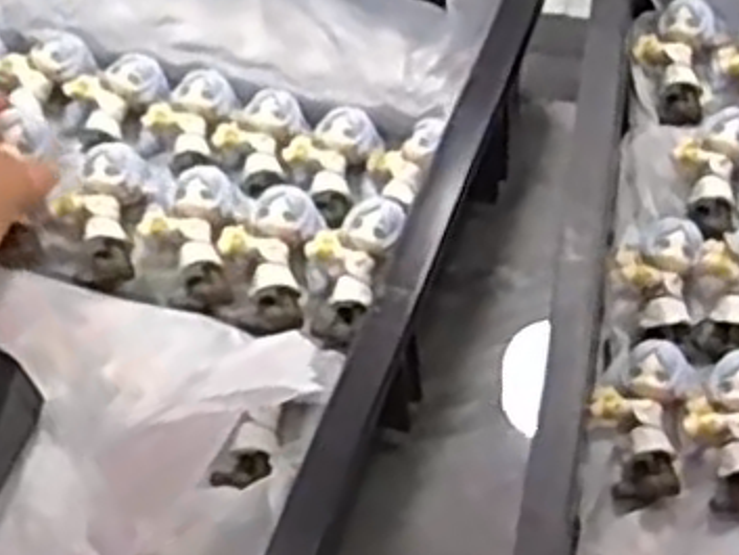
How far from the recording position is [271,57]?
2.001ft

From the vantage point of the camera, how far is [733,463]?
1.476 ft

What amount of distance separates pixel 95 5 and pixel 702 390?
35.0 cm

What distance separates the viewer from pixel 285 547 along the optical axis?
41.2 cm

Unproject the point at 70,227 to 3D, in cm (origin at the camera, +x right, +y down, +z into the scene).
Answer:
(-12.3, -1.9, 55.5)

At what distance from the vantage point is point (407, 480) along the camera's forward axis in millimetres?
510

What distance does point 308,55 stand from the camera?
1.989ft

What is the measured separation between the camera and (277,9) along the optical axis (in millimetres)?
616

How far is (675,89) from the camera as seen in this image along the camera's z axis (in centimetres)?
56.9

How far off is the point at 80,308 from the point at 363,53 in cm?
18.7

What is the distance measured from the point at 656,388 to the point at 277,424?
0.146 metres

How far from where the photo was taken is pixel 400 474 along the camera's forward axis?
1.679ft

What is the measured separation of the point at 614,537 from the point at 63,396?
0.211m

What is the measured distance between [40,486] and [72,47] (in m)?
0.247

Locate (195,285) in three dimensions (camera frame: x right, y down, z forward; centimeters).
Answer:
(-6.8, 0.5, 52.4)

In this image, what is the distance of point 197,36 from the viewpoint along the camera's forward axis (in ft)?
2.032

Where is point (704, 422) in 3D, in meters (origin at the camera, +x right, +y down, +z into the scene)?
(0.130, 0.056, 0.459)
